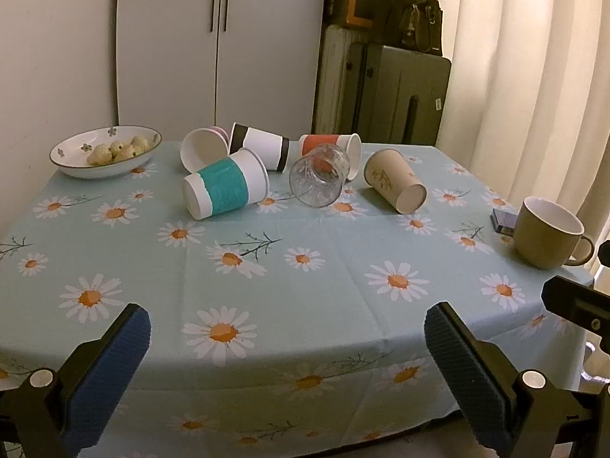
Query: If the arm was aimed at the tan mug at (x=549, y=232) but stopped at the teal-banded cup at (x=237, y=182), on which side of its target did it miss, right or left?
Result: Left
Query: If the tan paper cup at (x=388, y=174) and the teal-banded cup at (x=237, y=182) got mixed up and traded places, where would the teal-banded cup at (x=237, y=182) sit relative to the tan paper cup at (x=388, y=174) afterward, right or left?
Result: Right
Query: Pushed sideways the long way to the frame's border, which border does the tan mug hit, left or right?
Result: Left
